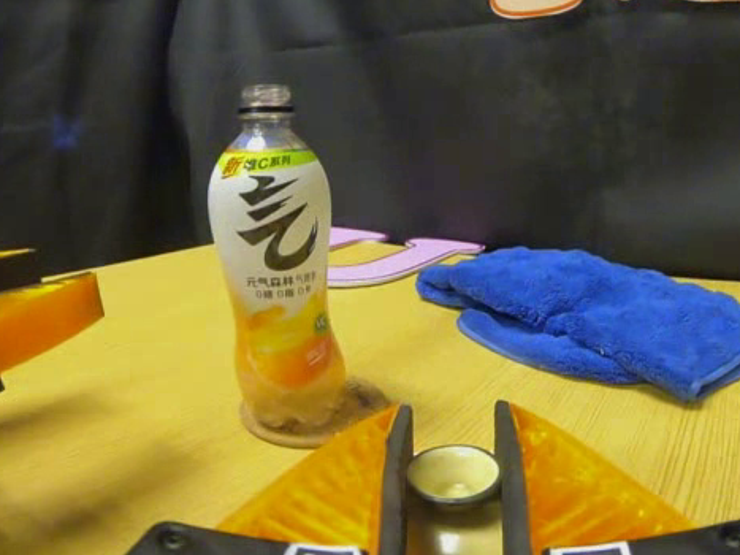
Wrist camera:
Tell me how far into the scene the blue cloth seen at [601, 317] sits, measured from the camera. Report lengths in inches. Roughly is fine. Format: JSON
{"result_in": 16}
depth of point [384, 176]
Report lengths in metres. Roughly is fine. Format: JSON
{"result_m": 0.82}
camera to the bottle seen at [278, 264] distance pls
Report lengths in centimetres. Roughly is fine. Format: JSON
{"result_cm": 25}
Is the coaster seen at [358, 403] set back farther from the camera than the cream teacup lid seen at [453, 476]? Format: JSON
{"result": true}
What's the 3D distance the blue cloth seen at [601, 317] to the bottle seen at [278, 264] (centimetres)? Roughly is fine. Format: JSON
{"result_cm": 29}
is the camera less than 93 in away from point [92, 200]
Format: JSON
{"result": true}
